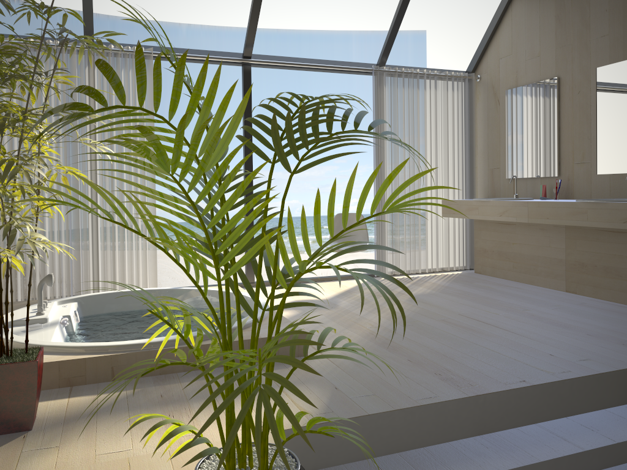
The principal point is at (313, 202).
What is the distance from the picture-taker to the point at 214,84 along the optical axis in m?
1.01

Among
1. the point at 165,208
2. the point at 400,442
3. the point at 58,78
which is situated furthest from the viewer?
the point at 58,78

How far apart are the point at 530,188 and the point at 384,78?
1743mm

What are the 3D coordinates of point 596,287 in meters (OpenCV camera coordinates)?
(2.23, 0.67, 4.27)

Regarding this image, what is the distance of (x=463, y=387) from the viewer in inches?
94.0

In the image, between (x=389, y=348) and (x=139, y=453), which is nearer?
(x=139, y=453)

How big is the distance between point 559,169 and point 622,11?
1.34 meters

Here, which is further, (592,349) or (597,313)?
(597,313)

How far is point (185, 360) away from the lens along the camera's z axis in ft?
3.82

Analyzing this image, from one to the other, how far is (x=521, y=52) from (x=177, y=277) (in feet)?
38.6

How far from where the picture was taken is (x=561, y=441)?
7.32ft

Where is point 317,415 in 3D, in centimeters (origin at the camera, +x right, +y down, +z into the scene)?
(2, 83, 212)

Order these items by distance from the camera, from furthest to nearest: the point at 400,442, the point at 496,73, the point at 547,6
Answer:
the point at 496,73, the point at 547,6, the point at 400,442

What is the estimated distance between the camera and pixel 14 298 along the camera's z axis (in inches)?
167

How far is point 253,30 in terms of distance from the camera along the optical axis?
15.7 ft

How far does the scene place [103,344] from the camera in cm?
259

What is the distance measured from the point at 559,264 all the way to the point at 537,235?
13.1 inches

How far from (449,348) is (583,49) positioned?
2.98 metres

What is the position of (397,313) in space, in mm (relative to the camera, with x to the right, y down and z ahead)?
(598, 789, 3848)

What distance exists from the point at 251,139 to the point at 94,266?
1.74 meters

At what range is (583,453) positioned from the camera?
2.15 metres

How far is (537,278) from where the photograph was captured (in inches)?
191

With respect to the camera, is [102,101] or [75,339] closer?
[102,101]
